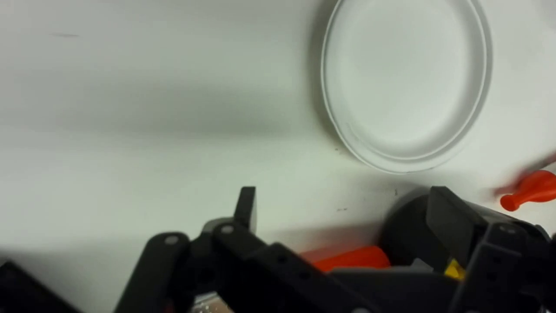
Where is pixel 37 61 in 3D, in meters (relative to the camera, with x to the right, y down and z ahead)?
(-0.145, -0.057, 0.192)

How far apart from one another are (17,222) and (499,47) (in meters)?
0.422

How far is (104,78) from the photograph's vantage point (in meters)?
0.206

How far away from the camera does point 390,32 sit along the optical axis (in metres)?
0.266

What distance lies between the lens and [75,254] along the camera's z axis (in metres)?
0.224

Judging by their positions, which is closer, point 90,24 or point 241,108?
point 90,24

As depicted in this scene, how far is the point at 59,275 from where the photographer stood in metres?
0.223

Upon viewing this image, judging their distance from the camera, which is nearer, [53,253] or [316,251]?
[53,253]

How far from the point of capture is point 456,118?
1.004ft

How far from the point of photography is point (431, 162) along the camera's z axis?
30.1cm

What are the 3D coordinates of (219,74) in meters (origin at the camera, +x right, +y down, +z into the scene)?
(-0.043, -0.060, 0.229)

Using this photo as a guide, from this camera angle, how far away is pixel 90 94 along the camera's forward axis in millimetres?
205

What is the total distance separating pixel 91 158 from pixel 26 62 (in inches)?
2.63

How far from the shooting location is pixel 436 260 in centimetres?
23.9

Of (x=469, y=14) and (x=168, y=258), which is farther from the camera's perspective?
(x=469, y=14)

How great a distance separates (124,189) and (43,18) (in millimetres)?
115

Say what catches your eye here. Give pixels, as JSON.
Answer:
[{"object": "fries", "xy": [454, 270]}]

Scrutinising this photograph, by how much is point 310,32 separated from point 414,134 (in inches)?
5.33
